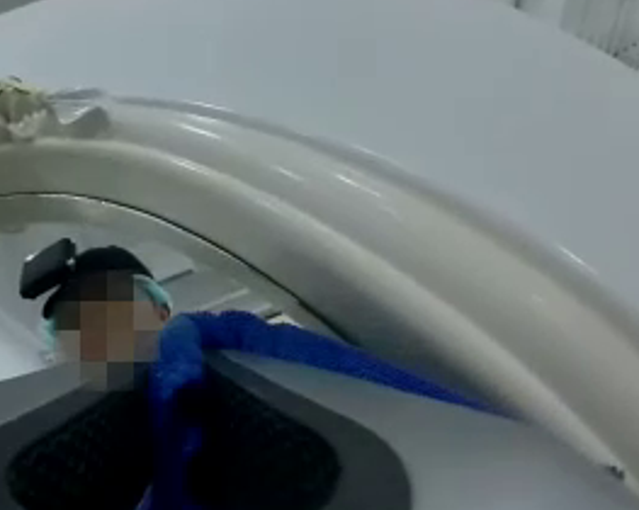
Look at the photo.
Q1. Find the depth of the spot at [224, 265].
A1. The camera is 14.0 cm from the spot at [224, 265].

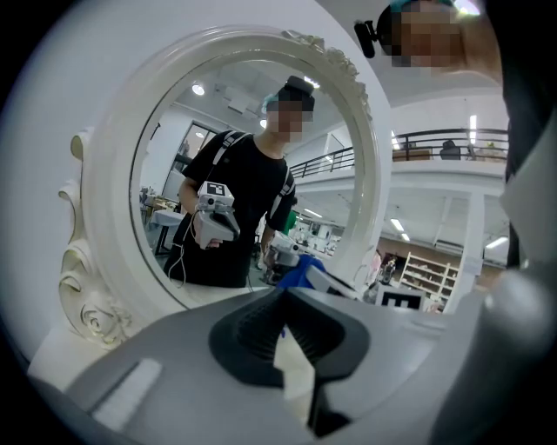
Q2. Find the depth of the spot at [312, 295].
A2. The camera is 9.0 cm from the spot at [312, 295].

